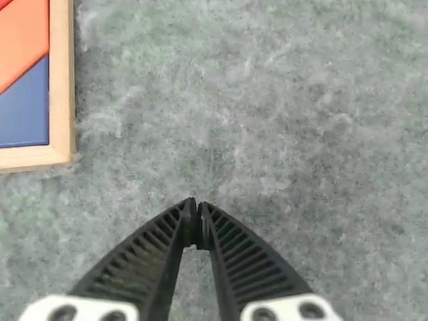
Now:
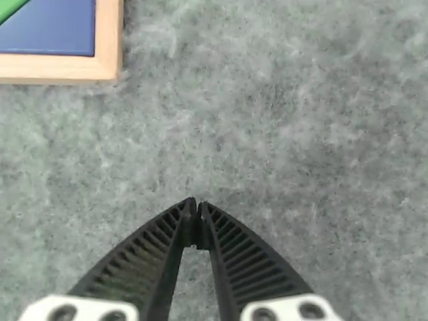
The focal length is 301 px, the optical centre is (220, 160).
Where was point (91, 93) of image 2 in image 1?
[48, 177]
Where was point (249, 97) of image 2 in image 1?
[192, 162]
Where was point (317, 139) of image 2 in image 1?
[256, 191]
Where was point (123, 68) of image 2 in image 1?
[76, 151]
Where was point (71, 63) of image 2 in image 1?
[28, 152]
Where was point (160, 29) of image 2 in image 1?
[109, 114]
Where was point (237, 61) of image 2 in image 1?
[178, 133]
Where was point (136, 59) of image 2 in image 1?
[88, 142]
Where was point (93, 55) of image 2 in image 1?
[47, 143]
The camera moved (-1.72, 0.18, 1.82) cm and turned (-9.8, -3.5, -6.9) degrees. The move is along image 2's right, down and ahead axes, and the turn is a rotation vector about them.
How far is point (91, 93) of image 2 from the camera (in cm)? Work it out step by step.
In image 1: (48, 177)
Lens distortion: small
Corrected for the turn = (48, 177) rotated by (9.8, 3.5, 6.9) degrees = (72, 106)
Shift in x = 72 - 91 = -19 px
Pixels from centre = 72 - 220 = -148 px
Depth = (focal length * move right - pixels from centre * move ahead) / shift = (301 * (-1.72) - (-148) * 1.82) / (-19) = (-517.72 - (-269.36)) / (-19) = -248.36 / (-19) = 13.1 cm
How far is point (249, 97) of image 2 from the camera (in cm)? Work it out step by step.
In image 1: (192, 162)
Lens distortion: small
Corrected for the turn = (192, 162) rotated by (9.8, 3.5, 6.9) degrees = (213, 108)
Shift in x = 213 - 249 = -36 px
Pixels from centre = 213 - 220 = -7 px
Depth = (focal length * move right - pixels from centre * move ahead) / shift = (301 * (-1.72) - (-7) * 1.82) / (-36) = (-517.72 - (-12.74)) / (-36) = -504.98 / (-36) = 14.0 cm
